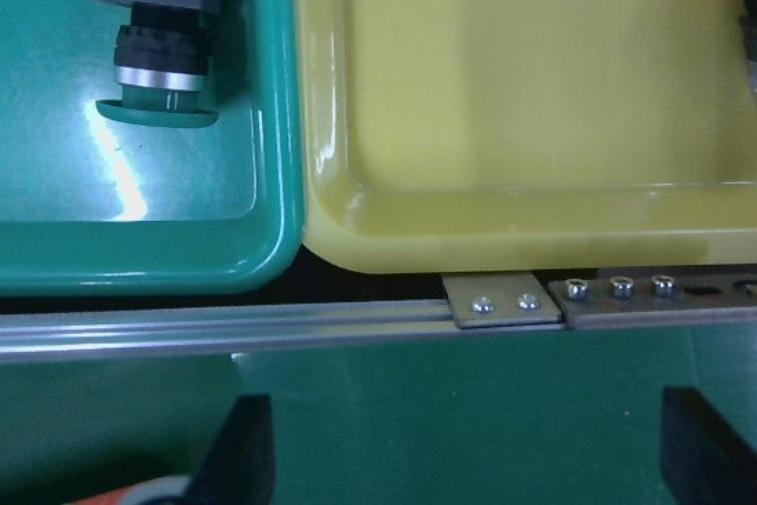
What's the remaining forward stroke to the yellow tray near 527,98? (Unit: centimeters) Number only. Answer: 9.7
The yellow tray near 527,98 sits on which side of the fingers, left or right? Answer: right
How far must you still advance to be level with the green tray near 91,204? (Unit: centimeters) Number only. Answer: 8.7
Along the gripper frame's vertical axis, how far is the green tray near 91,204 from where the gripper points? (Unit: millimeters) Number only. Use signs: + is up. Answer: 36
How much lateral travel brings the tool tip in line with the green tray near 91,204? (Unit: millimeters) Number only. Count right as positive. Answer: -135
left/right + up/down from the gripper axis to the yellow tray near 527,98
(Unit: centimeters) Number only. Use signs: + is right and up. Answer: [3.1, 7.7]
